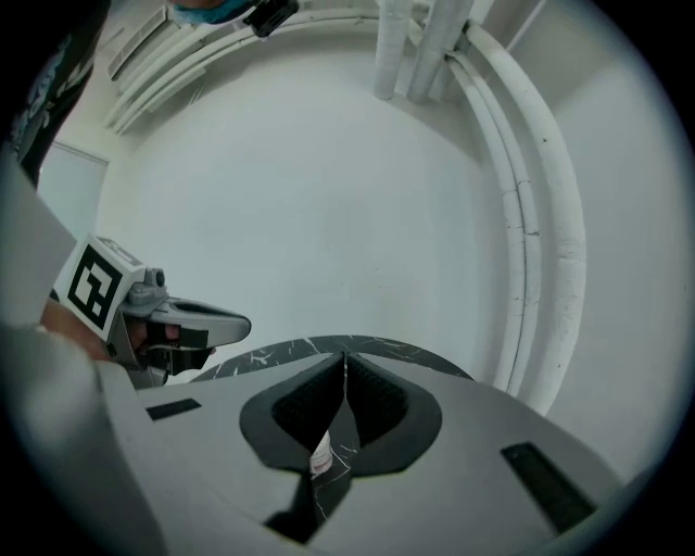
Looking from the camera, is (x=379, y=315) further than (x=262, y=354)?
Yes

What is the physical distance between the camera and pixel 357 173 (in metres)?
0.668

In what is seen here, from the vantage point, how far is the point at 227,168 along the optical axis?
677mm

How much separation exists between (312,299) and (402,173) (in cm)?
70.3

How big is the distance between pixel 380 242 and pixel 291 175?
0.520m

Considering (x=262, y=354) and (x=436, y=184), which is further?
(x=436, y=184)

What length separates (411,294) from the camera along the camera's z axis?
2.248 ft

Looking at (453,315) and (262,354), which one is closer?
(262,354)

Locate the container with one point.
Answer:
[321, 456]

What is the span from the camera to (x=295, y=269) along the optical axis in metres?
0.700

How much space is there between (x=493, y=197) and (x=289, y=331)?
3.774ft

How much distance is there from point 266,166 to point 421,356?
1045mm

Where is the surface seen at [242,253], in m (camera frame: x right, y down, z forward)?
(-0.503, -0.107, 0.699)

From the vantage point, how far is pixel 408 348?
538mm

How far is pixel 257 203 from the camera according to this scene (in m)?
0.684

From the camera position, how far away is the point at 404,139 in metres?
0.644

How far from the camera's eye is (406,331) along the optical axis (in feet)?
2.276

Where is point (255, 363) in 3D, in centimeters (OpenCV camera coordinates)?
(-32.1, 30.2, 48.5)
